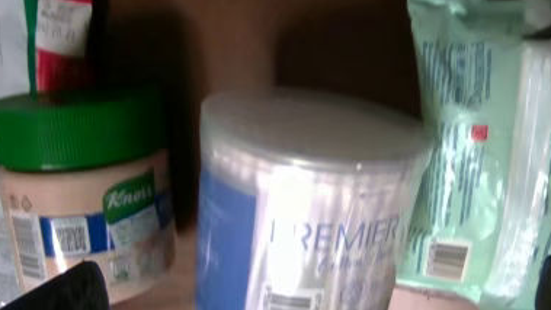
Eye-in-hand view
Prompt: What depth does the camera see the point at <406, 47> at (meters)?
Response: 0.185 m.

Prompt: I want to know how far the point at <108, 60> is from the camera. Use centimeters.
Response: 23.4 cm.

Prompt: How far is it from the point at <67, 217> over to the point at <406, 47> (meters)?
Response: 0.146 m.

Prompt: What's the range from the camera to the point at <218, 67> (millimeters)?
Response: 215 mm.

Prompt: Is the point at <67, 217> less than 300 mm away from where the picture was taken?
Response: Yep.

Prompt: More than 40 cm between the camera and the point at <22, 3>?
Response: Nope.

